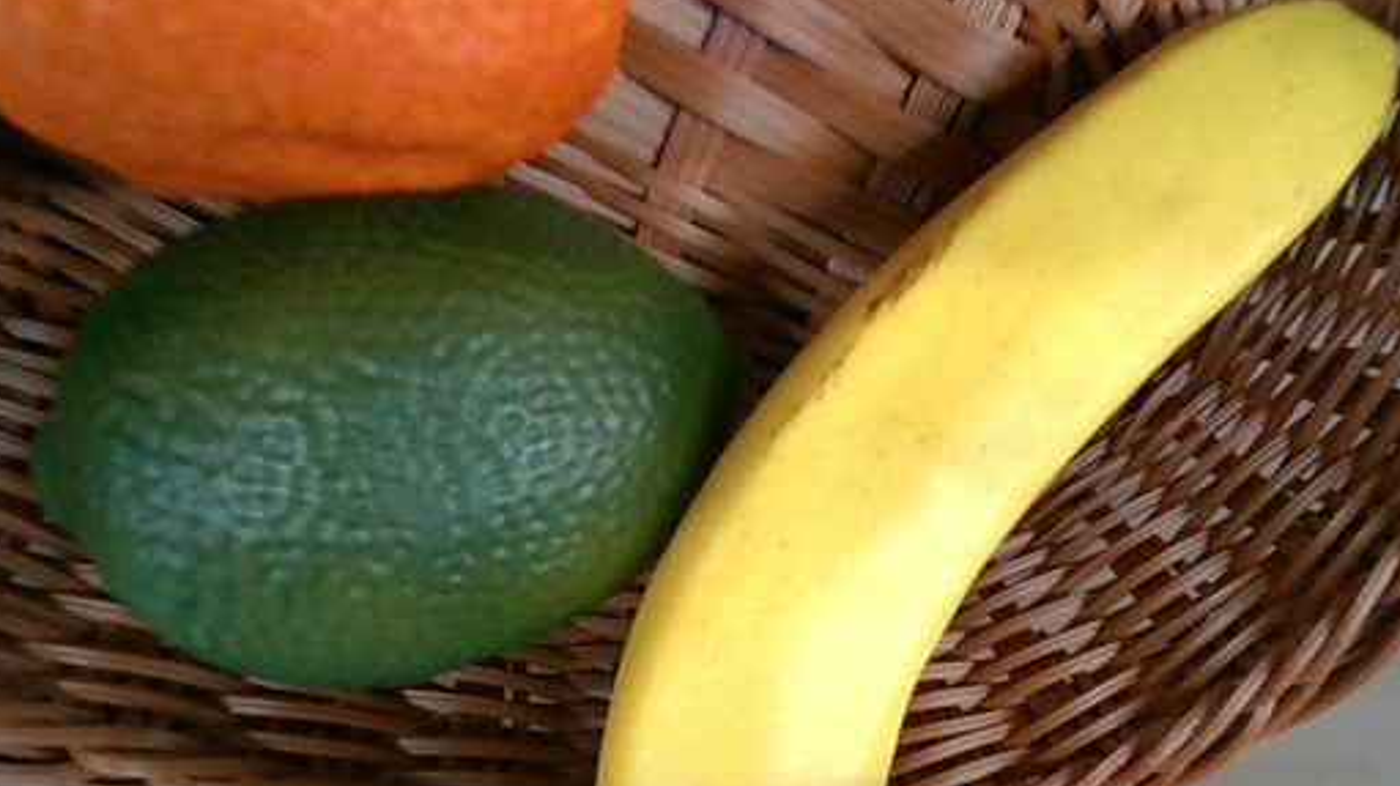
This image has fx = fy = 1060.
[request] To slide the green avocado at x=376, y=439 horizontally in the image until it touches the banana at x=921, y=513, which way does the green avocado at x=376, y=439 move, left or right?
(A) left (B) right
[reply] B
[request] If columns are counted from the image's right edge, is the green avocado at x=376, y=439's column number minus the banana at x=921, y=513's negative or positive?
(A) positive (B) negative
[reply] A
